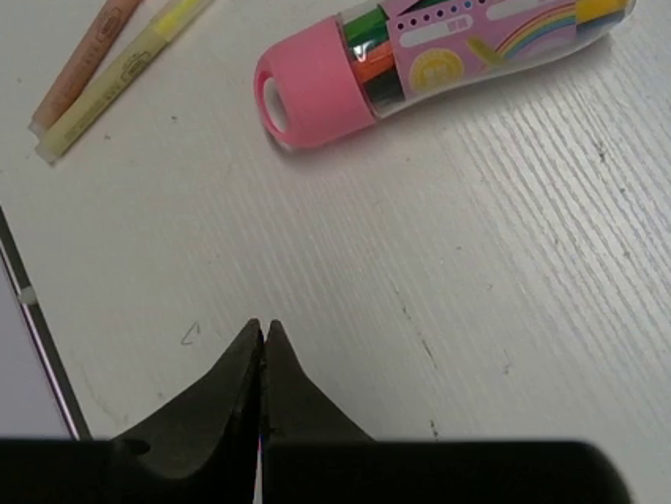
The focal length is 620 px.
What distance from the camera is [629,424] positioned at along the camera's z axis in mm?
228

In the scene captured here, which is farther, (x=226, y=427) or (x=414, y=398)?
(x=414, y=398)

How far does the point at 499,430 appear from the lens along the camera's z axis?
238 mm

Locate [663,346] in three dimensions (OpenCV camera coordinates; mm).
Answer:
(117, 34, 228)

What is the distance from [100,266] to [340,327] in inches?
4.58

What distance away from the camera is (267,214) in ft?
0.863

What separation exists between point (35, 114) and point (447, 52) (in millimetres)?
193

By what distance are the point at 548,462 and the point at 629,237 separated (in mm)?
221

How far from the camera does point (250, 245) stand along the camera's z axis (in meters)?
0.264

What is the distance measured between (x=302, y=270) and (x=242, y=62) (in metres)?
0.096

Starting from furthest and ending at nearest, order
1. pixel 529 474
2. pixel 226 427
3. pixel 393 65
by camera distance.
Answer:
pixel 393 65 → pixel 226 427 → pixel 529 474

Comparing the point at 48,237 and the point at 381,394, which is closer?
the point at 381,394

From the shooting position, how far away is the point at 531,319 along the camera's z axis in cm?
23.8

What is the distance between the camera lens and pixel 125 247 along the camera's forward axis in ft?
0.909

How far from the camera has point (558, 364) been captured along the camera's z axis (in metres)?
0.235

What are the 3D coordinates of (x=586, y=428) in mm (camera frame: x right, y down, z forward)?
(92, 65, 231)

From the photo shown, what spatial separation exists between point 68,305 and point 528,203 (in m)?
0.207

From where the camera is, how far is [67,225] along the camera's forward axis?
0.285 meters

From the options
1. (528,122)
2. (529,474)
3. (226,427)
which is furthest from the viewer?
(528,122)

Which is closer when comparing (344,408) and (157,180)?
(344,408)

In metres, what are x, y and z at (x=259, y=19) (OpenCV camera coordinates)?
(-0.033, -0.101, 0.270)

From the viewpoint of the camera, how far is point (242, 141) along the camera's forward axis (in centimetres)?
26.8

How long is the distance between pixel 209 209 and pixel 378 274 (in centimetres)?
8.0
